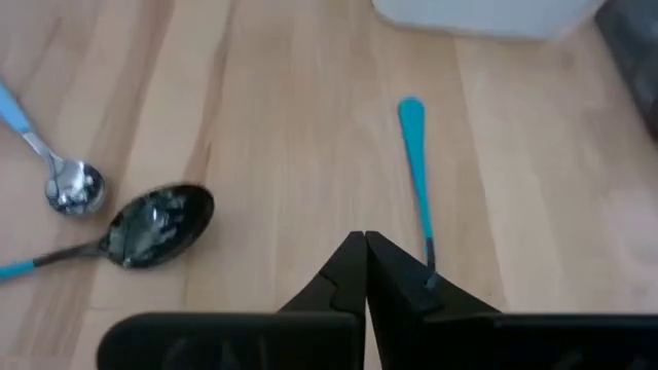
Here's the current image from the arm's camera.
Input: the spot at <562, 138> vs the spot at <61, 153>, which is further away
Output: The spot at <562, 138>.
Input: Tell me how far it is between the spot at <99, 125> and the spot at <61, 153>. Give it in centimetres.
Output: Roughly 2.7 cm.
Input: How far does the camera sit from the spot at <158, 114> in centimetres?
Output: Roughly 21.8 cm.
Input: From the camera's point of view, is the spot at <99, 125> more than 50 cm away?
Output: No.
